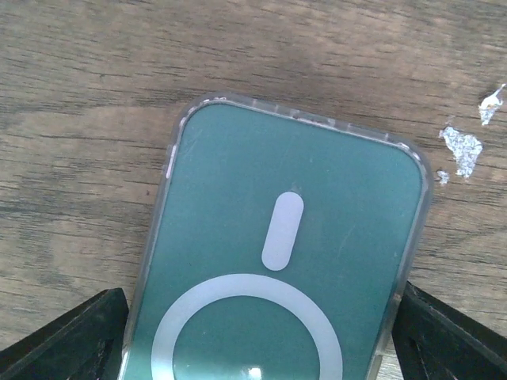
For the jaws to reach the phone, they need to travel one centimetre right, three centimetres up and zero centimetres forward.
